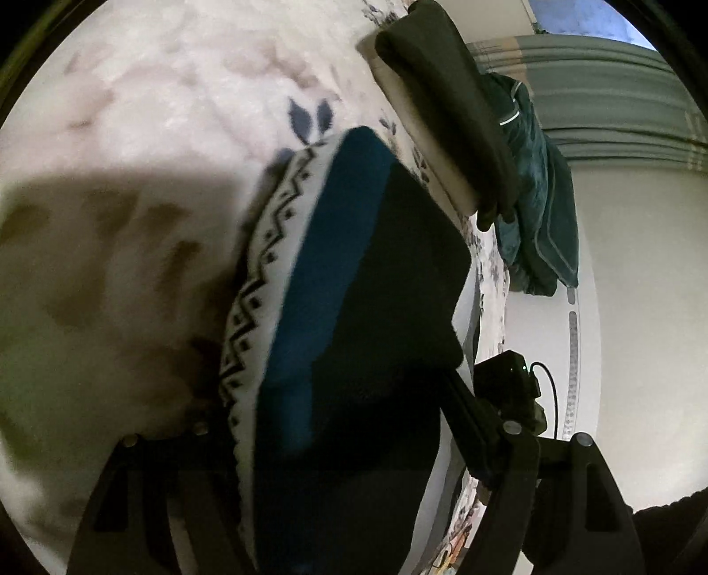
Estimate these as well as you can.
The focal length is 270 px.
1. Looking at this photo, is the teal garment at (536,186) or the surface at (456,135) farther from where the picture was taken?
1. the teal garment at (536,186)
2. the surface at (456,135)
1
2. For the log: distance between the dark pillow at (447,102) and the teal garment at (536,186)?
1. 13.6 inches
2. 23.4 inches
2
3. Which is at less depth: the surface at (202,103) or the dark pillow at (447,102)?
1. the dark pillow at (447,102)
2. the surface at (202,103)
2
4. So how far away from us is the surface at (586,340) in this picture?
1. 49.5 inches
2. 31.5 inches
2
5. How much distance lies between the surface at (217,235) and the surface at (586,340), point to point?
1. 78.7 inches
2. 48.6 inches
2
6. Which is the more distant of the surface at (401,113) and the surface at (173,404)?
1. the surface at (401,113)
2. the surface at (173,404)
1
7. how far away is the surface at (217,235) from the camera in this shot
1. 5.0 inches
2. 3.0 inches
2
